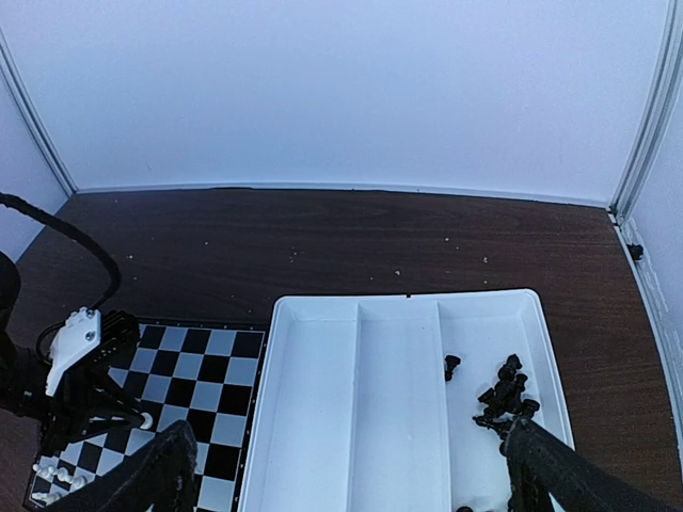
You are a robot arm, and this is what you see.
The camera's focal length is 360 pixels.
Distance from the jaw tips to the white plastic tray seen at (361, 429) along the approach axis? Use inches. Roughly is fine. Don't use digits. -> six inches
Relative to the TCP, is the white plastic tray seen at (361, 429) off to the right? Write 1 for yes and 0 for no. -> 1
